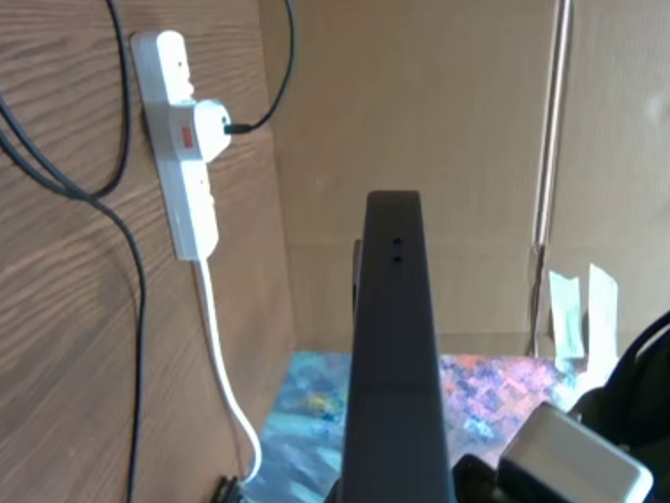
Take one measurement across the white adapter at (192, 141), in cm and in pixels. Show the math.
Actual span ≈ 20.4 cm
Endpoints: (169, 30), (214, 247)
Apparent span = √((214 - 169)² + (247 - 30)²) = 222 px
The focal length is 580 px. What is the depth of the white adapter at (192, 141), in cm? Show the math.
Depth = focal length · actual span / apparent span = 580 · 20.4 / 222 = 53.3 cm
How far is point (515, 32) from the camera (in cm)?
83.4
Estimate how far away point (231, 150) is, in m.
0.72
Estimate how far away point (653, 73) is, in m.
0.85
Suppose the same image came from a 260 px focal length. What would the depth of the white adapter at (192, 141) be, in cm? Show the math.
Depth = focal length · actual span / apparent span = 260 · 20.4 / 222 = 23.9 cm
